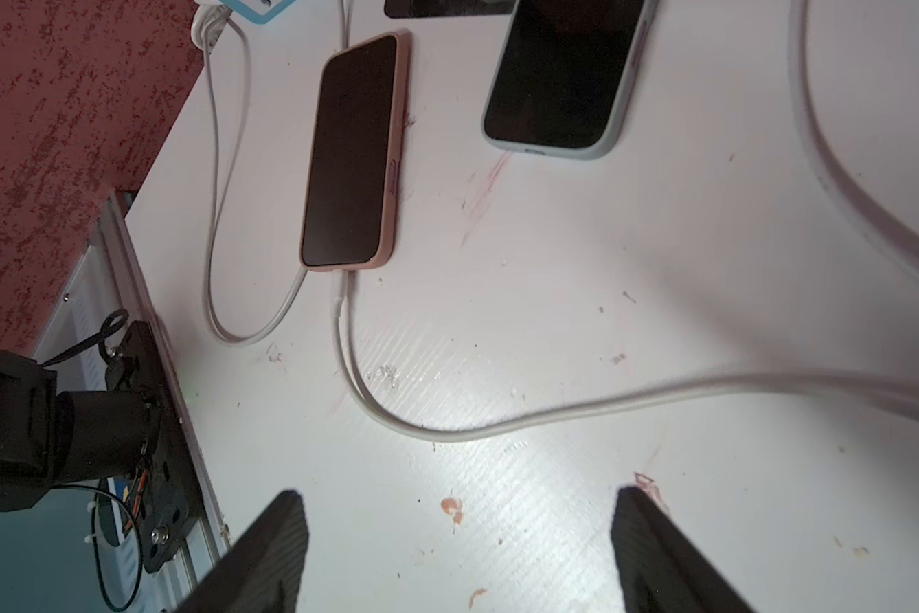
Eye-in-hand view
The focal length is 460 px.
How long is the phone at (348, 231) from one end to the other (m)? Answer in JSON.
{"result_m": 0.148}

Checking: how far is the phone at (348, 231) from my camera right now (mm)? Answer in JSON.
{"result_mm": 293}

